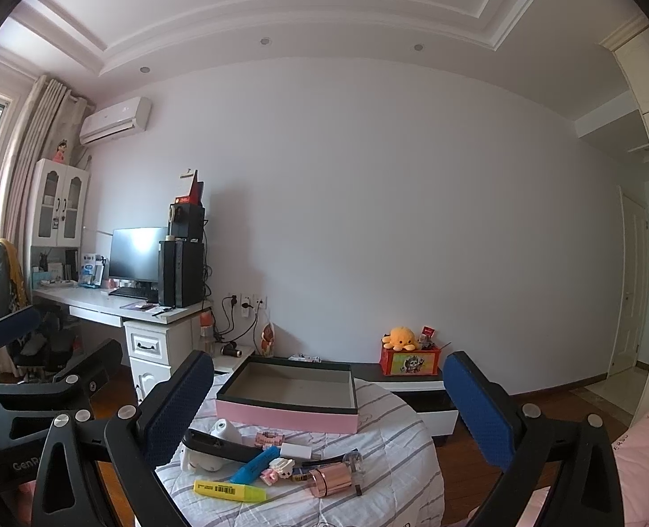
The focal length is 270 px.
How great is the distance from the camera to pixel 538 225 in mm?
1598

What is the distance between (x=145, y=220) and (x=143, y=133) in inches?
30.65

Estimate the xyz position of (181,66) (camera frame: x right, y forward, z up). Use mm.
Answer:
(-1177, 1596, 1648)

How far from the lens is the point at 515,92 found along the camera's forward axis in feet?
5.230

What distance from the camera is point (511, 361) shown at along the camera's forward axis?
1.586 meters

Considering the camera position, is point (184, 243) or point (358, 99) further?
point (358, 99)

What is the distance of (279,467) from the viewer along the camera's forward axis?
1.016 ft

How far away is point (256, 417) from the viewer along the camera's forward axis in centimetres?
45.0

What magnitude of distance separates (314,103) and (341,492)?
1984 mm

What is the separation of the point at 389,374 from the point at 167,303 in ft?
4.236

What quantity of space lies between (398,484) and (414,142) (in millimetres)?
1823

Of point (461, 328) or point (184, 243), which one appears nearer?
point (184, 243)

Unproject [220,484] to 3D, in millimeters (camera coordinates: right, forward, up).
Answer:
(-140, 257, -293)

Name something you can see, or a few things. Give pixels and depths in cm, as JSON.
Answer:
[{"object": "matt pink box", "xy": [287, 409], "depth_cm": 45.0}, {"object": "glossy copper-toned metallic tube", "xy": [331, 481], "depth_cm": 27.9}, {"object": "table", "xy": [377, 496], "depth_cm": 27.4}]

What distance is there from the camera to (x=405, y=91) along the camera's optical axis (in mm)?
1646

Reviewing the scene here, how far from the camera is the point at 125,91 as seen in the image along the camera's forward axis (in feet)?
5.624

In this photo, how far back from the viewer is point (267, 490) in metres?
0.278
